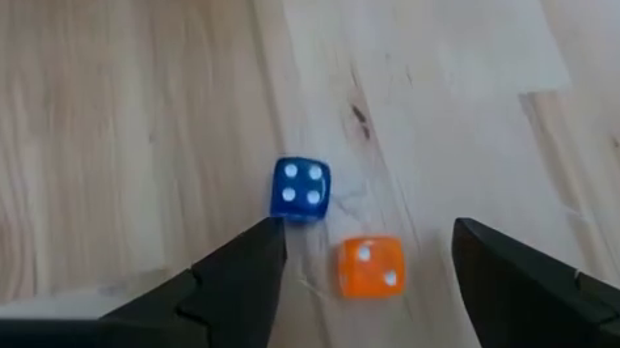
The distance between the lens and pixel x=480, y=71 is 13.1 cm.
The actual distance between pixel x=223, y=106 and pixel x=372, y=39 is close to 5.0 cm.
The range from the camera to pixel x=223, y=106 is 11.9 cm.
Comparing how far pixel x=164, y=264 and pixel x=372, y=39 are from the camera, the farther is pixel x=372, y=39.
Measured from the camera, pixel x=268, y=174 is 11.6 cm away.
Along the camera's viewing axis, pixel x=543, y=144 is 12.7 cm out.
Seen from the camera, pixel x=337, y=297 lies at a depth of 11.1 cm.
